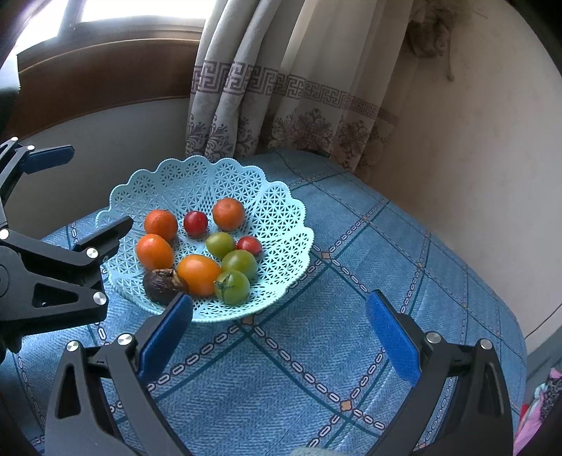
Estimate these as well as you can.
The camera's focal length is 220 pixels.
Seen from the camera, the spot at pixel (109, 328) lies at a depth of 136 mm.
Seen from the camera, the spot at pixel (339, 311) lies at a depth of 217 mm.
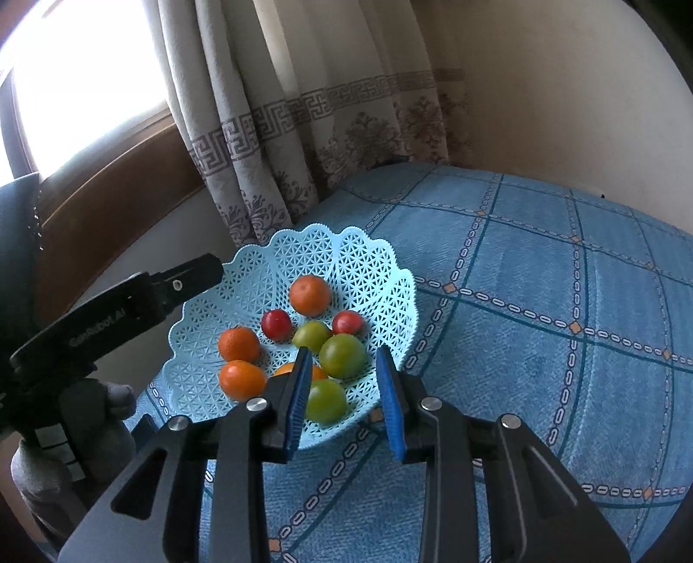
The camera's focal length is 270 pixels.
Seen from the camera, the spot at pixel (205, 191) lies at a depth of 343 mm.
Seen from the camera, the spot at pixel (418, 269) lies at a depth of 260 mm.
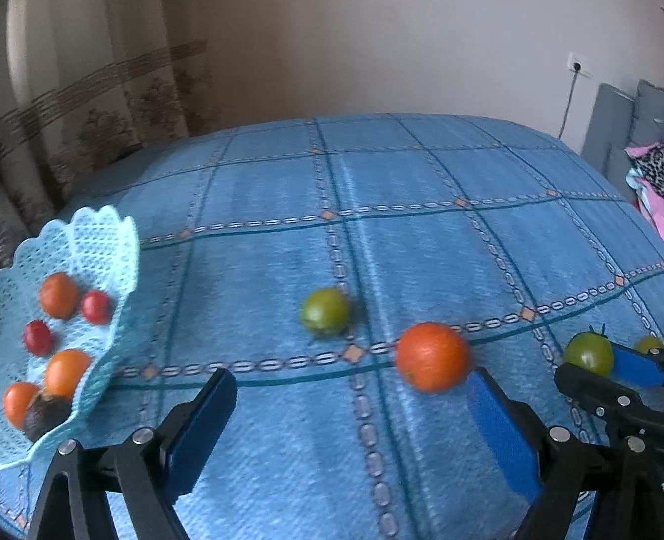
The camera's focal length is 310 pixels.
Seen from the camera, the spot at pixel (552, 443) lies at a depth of 56 mm.
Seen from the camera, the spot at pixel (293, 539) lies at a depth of 100 mm.
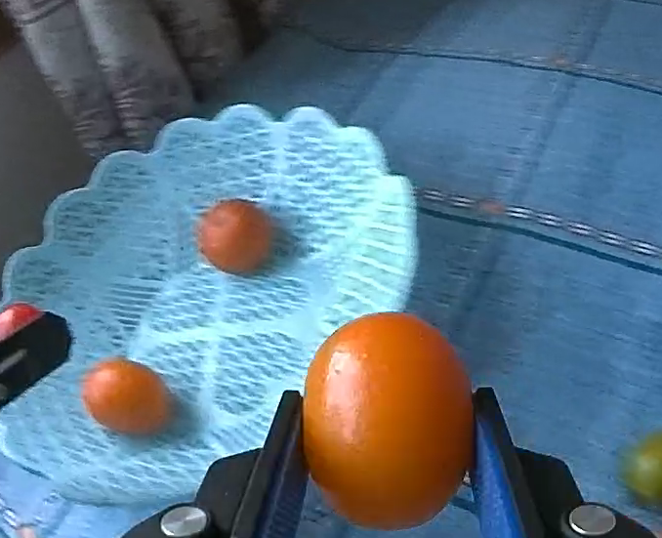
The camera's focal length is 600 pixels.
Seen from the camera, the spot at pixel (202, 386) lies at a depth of 278 mm.
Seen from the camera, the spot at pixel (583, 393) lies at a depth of 224 mm.
